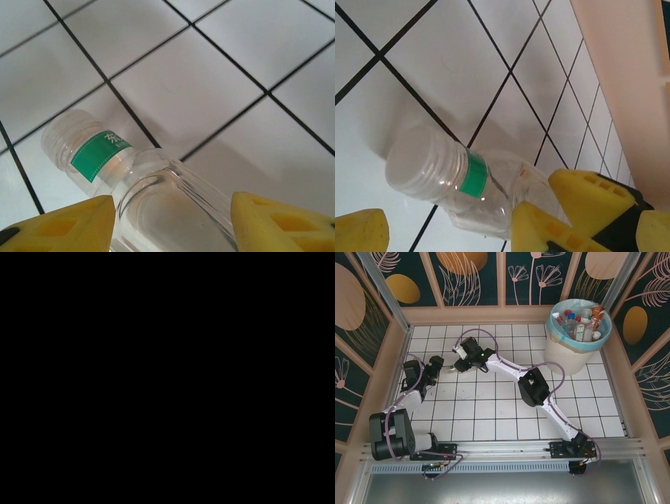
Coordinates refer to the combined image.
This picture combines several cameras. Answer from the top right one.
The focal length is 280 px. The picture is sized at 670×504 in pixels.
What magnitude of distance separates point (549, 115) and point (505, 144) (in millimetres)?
98

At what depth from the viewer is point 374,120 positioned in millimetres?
172

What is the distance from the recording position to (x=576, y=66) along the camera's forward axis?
16.76 inches

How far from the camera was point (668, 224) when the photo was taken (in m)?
0.078

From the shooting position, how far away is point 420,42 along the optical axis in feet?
0.655

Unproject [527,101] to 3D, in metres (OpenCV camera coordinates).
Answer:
(0.027, -0.027, 0.312)

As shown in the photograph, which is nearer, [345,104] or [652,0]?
[345,104]

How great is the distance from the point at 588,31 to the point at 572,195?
0.340 metres

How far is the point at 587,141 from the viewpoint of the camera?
459 mm

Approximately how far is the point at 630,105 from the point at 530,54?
0.351m

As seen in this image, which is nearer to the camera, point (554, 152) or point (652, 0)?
point (554, 152)

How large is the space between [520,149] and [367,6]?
19.1cm

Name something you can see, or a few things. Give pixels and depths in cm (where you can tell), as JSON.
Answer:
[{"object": "green neck band", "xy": [473, 174]}, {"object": "bottle", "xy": [445, 176], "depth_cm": 16.0}]

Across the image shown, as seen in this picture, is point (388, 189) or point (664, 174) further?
point (664, 174)

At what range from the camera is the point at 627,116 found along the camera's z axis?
0.603 metres

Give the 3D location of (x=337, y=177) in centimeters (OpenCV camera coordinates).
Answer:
(-9.0, 2.8, 15.5)

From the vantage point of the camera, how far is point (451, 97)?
223mm

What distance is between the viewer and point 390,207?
180 mm
